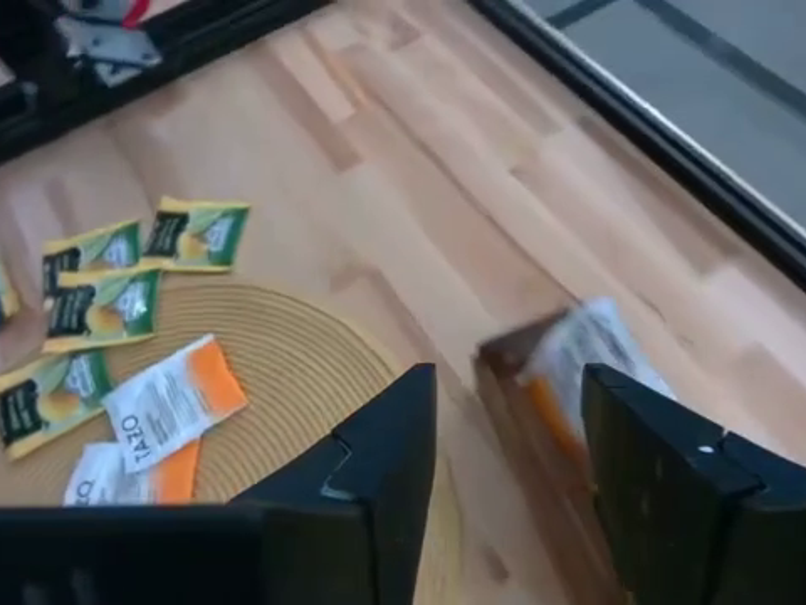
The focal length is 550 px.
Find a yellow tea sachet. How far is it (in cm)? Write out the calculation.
Location: (104, 308)
Endpoints: (50, 313), (157, 305)
Size in pixels = √((157 - 50)² + (313 - 305)²) = 107 px
True size ≈ 7.7 cm
Depth = focal length × true size / size in pixels = 550 × 7.7 / 107 = 39.6 cm
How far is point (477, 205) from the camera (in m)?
0.43
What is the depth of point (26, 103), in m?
0.48
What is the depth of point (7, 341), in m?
0.40
